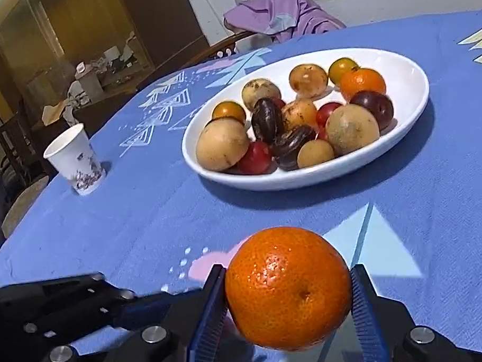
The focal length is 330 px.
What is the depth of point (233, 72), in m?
0.55
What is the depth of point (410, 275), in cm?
18.4
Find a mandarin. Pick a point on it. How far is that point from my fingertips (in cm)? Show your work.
Where the fingertips would meet: pixel (292, 280), depth ~ 12.9 cm
Mandarin: pixel (288, 288), depth ~ 10.3 cm
Ahead = object depth - fingertip depth = 10.3 - 12.9 = -2.6 cm
Right of the fingertips ~ -0.2 cm
Down from the fingertips ~ -0.5 cm
Total distance = sqrt(ahead**2 + right**2 + down**2) = sqrt((-2.6)**2 + (-0.2)**2 + (-0.5)**2) = 2.7 cm
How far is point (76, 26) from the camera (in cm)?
118.9
